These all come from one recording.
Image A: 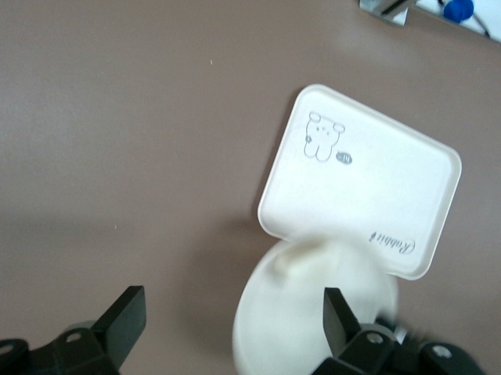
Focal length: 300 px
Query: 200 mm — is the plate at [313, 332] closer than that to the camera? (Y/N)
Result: N
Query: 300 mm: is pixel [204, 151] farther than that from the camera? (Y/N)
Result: Y
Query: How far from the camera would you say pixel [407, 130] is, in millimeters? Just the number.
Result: 471
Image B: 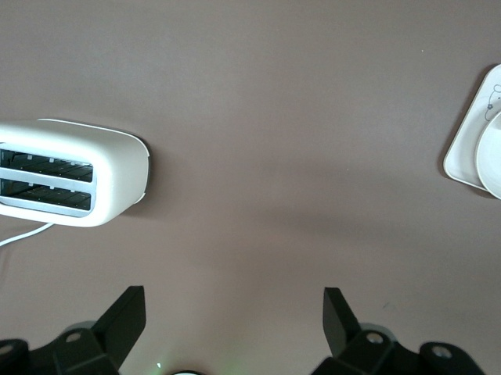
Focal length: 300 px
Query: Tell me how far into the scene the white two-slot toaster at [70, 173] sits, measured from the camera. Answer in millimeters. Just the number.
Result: 457
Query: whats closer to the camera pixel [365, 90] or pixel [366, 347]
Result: pixel [366, 347]
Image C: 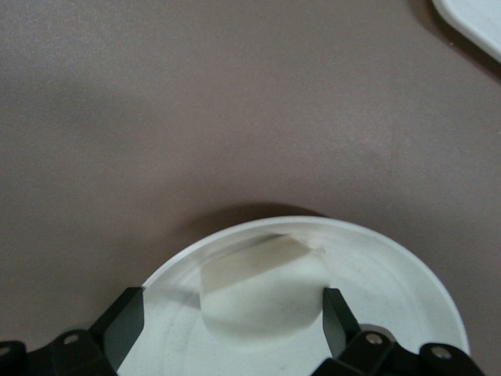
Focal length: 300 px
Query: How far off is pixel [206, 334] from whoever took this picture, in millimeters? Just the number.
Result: 175
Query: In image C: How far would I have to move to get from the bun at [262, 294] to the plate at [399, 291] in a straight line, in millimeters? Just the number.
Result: 88
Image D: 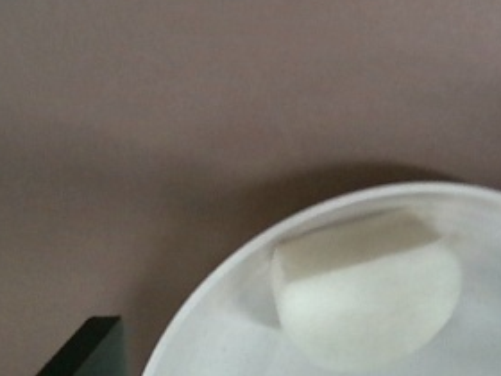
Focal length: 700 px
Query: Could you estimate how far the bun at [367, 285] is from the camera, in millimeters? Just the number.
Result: 260
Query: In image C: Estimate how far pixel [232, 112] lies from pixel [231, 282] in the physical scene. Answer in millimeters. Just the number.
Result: 85
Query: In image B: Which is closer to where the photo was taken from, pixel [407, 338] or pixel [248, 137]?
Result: pixel [248, 137]
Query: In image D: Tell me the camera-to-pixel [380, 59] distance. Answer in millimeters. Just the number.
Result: 244
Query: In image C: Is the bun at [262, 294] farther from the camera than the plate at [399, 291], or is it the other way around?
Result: plate
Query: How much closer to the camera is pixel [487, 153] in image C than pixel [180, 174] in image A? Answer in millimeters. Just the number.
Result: 215
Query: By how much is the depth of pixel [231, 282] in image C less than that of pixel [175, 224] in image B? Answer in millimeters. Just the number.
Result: 454
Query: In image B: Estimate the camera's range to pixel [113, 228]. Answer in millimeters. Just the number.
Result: 600
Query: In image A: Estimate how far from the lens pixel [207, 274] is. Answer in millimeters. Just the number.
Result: 410
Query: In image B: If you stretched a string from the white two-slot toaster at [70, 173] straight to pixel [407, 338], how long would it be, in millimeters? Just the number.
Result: 748
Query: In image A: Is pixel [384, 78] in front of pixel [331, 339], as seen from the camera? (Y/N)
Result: N
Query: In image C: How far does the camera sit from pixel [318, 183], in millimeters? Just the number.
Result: 170
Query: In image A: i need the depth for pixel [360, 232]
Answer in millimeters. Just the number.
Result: 457
